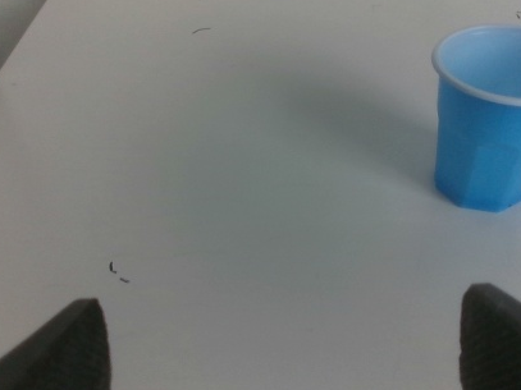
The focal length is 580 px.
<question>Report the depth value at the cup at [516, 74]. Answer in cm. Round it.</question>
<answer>30 centimeters.</answer>
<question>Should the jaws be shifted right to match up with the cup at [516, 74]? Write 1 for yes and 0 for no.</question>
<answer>1</answer>
